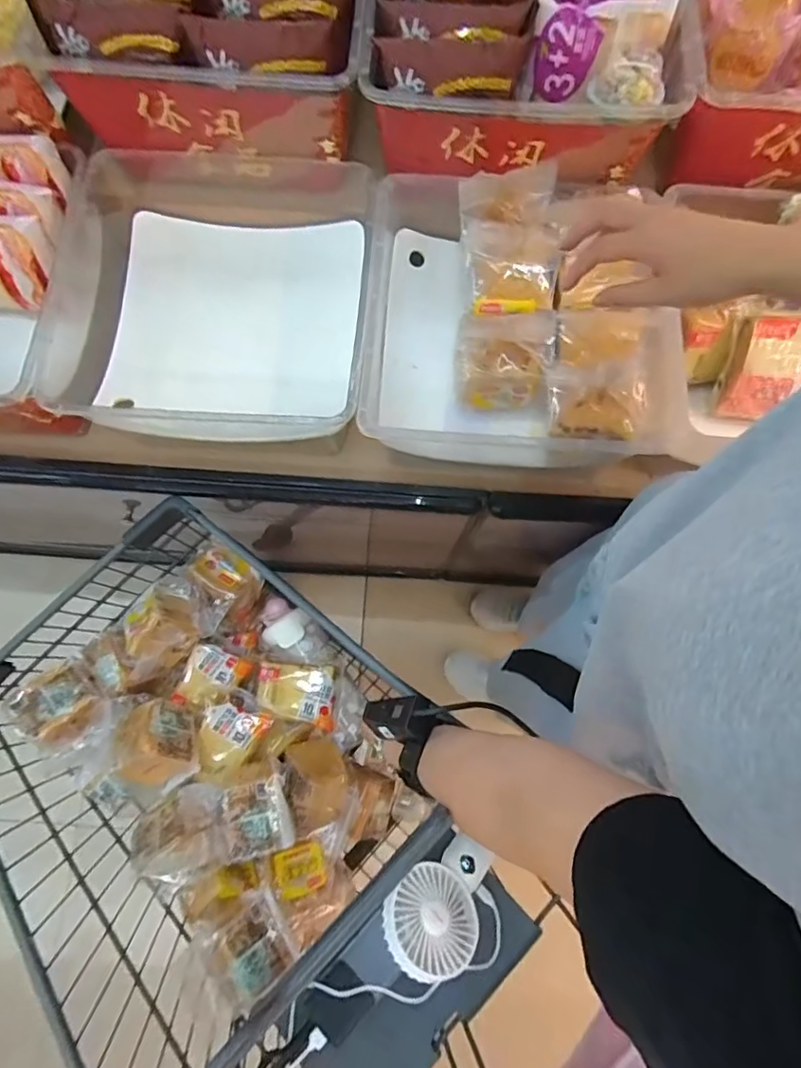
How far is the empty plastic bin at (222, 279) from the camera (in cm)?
56.8
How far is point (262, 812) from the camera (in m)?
0.633
